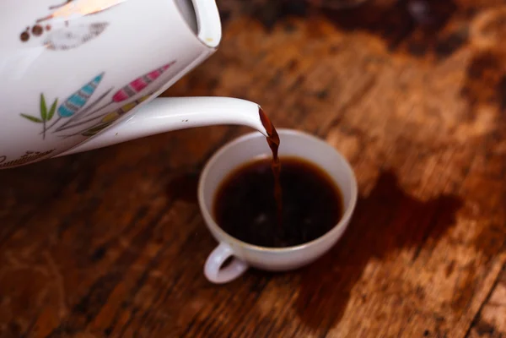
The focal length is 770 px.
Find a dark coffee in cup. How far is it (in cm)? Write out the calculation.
Position in the image: (261, 208)
Edge pixels: (212, 206), (342, 203)
Span in pixels = √((342 - 212)² + (206 - 203)²) = 130 px
Actual span ≈ 7.8 cm
Distance from the camera = focal length × actual span / span in pixels = 770 × 7.8 / 130 = 46.2 cm
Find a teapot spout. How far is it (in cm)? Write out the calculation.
Position in the image: (176, 119)
Edge pixels: (58, 155), (259, 106)
Span in pixels = √((259 - 58)² + (155 - 106)²) = 207 px
Actual span ≈ 10.2 cm
Distance from the camera = focal length × actual span / span in pixels = 770 × 10.2 / 207 = 37.9 cm
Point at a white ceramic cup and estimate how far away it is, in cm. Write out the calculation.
Position in the image: (259, 253)
Edge pixels: (205, 275), (328, 144)
Span in pixels = √((328 - 205)² + (275 - 144)²) = 180 px
Actual span ≈ 10.2 cm
Distance from the camera = focal length × actual span / span in pixels = 770 × 10.2 / 180 = 43.6 cm
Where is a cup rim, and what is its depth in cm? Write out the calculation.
Position in the image: (273, 248)
Edge pixels: (197, 193), (357, 194)
Span in pixels = √((357 - 197)² + (194 - 193)²) = 160 px
Actual span ≈ 8.7 cm
Distance from the camera = focal length × actual span / span in pixels = 770 × 8.7 / 160 = 41.9 cm
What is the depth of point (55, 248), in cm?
46.1
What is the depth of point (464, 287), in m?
0.431
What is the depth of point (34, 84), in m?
0.339
